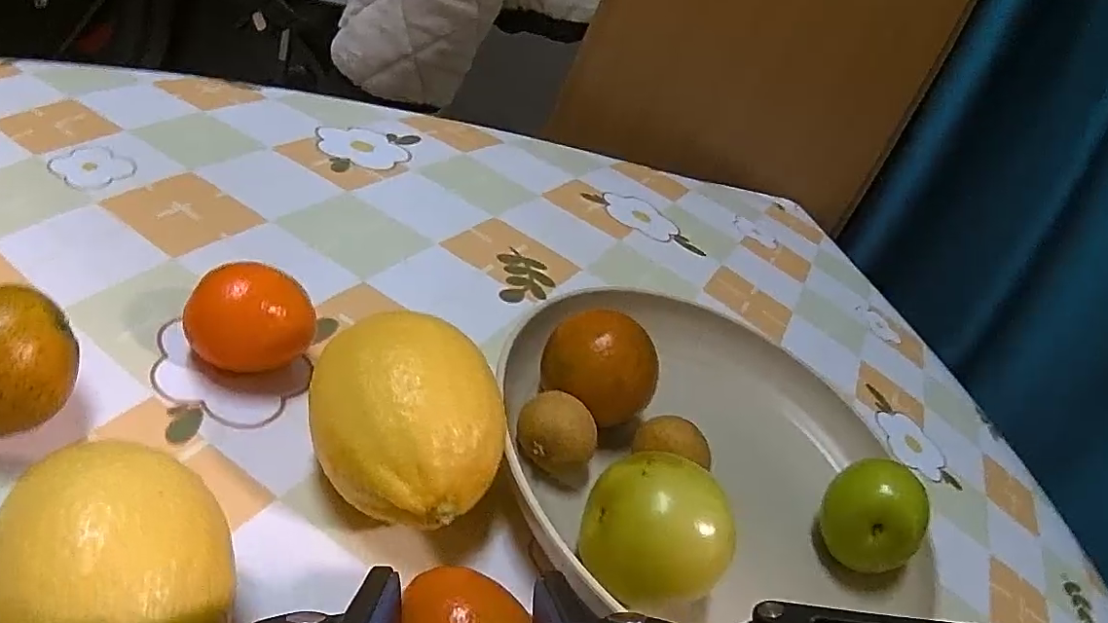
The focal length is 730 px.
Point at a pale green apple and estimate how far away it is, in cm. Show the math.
Location: (658, 531)
Endpoints: (578, 530), (734, 522)
Size in the image = √((734 - 578)² + (530 - 522)²) = 156 px
Actual size ≈ 4.6 cm
Depth = focal length · actual size / size in the image = 730 · 4.6 / 156 = 21.5 cm
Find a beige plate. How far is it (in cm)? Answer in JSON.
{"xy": [793, 429], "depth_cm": 31.5}
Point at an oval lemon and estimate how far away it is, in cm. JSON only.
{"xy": [408, 420], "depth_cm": 18.9}
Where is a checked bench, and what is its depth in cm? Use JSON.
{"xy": [247, 215], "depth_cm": 31.1}
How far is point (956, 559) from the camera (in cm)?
30.7
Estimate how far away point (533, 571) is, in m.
0.224
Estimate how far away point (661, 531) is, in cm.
19.6
